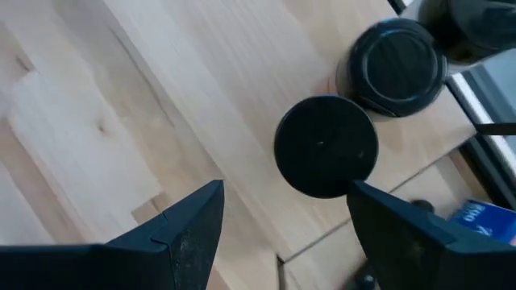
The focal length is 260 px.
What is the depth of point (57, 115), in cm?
27.0
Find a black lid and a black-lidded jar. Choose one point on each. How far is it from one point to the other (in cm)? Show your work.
Black lid: at (326, 138), depth ~ 10.8 cm
Black-lidded jar: at (470, 24), depth ~ 10.9 cm
Gap across the image ~ 7.8 cm
Depth gap = 10.9 - 10.8 = 0.1 cm
Distance = sqrt(gap across the image**2 + depth gap**2) = sqrt(7.8**2 + 0.1**2) = 7.8 cm
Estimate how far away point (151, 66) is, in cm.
22.3
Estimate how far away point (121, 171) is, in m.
0.270
